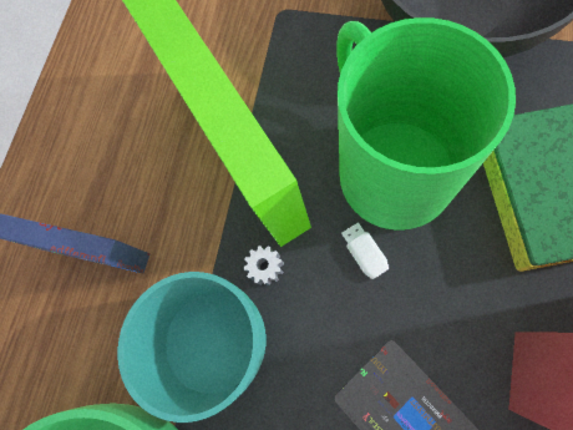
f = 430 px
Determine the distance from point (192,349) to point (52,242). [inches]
4.3 inches
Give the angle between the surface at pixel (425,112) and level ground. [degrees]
90°
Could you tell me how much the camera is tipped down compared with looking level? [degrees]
73°
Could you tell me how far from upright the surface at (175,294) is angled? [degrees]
6°
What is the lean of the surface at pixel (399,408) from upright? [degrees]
90°
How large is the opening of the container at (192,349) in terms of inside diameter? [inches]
2.9 inches
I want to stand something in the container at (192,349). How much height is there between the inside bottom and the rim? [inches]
1.9 inches
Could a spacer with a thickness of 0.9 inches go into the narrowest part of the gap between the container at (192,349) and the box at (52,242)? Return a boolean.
True
